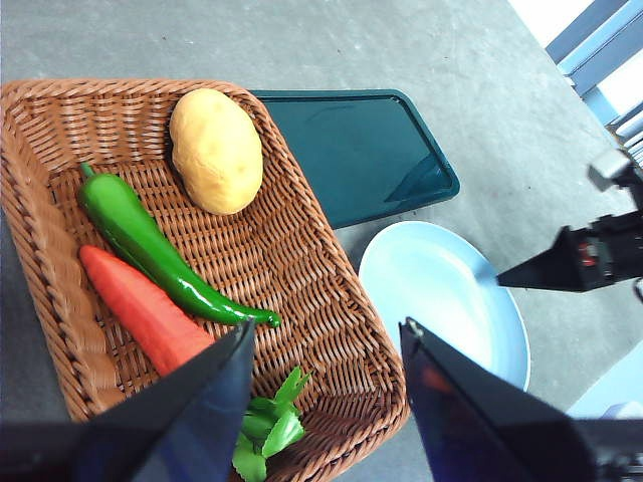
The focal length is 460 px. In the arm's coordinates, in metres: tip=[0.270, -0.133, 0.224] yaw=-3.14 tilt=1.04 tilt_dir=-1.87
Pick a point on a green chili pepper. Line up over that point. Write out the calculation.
Green chili pepper: at (151, 251)
Where the gripper would land: (173, 471)
Gap right in the image ≈ -0.047 m
Gap up in the image ≈ 0.119 m
Image right, in the arm's axes = (cos(yaw), sin(yaw)) = (cos(-3.14), sin(-3.14)) = (-1.000, -0.002)
Image up, in the arm's axes = (-sin(yaw), cos(yaw)) = (0.002, -1.000)
Move = gap right * image right + gap up * image up = -0.047 * (-1.000, -0.002) + 0.119 * (0.002, -1.000) = (0.047, -0.119) m
Goal = tip + move = (0.270, -0.133) + (0.047, -0.119) = (0.317, -0.252) m
Length of the move = sqrt(0.047^2 + (-0.119)^2) = 0.128 m
Already lined up (within 0.02 m)? 0.128 >= 0.02, so no
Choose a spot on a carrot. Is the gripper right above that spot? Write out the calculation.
Carrot: at (140, 305)
Where the gripper would land: (173, 471)
Gap right in the image ≈ -0.044 m
Gap up in the image ≈ 0.082 m
Image right, in the arm's axes = (cos(yaw), sin(yaw)) = (cos(-3.14), sin(-3.14)) = (-1.000, -0.002)
Image up, in the arm's axes = (-sin(yaw), cos(yaw)) = (0.002, -1.000)
Move = gap right * image right + gap up * image up = -0.044 * (-1.000, -0.002) + 0.082 * (0.002, -1.000) = (0.044, -0.082) m
Goal = tip + move = (0.270, -0.133) + (0.044, -0.082) = (0.314, -0.215) m
Length of the move = sqrt(0.044^2 + (-0.082)^2) = 0.093 m
Lined up (within 0.02 m)? 0.093 >= 0.02, so no
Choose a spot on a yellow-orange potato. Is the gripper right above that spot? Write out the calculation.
Yellow-orange potato: at (216, 150)
Where the gripper would land: (173, 471)
Gap right in the image ≈ -0.023 m (measured in the arm's xy plane; from this camera angle, the point appears right of the landing spot)
Gap up in the image ≈ 0.192 m
Image right, in the arm's axes = (cos(yaw), sin(yaw)) = (cos(-3.14), sin(-3.14)) = (-1.000, -0.002)
Image up, in the arm's axes = (-sin(yaw), cos(yaw)) = (0.002, -1.000)
Move = gap right * image right + gap up * image up = -0.023 * (-1.000, -0.002) + 0.192 * (0.002, -1.000) = (0.023, -0.192) m
Goal = tip + move = (0.270, -0.133) + (0.023, -0.192) = (0.293, -0.325) m
Length of the move = sqrt(0.023^2 + (-0.192)^2) = 0.193 m
Lined up (within 0.02 m)? 0.193 >= 0.02, so no
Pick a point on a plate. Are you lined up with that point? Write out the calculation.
Plate: at (441, 301)
Where the gripper would land: (173, 471)
Gap right in the image ≈ 0.234 m
Gap up in the image ≈ 0.170 m
Image right, in the arm's axes = (cos(yaw), sin(yaw)) = (cos(-3.14), sin(-3.14)) = (-1.000, -0.002)
Image up, in the arm's axes = (-sin(yaw), cos(yaw)) = (0.002, -1.000)
Move = gap right * image right + gap up * image up = 0.234 * (-1.000, -0.002) + 0.170 * (0.002, -1.000) = (-0.234, -0.170) m
Goal = tip + move = (0.270, -0.133) + (-0.234, -0.170) = (0.036, -0.303) m
Length of the move = sqrt((-0.234)^2 + (-0.170)^2) = 0.289 m
Lined up (within 0.02 m)? 0.289 >= 0.02, so no
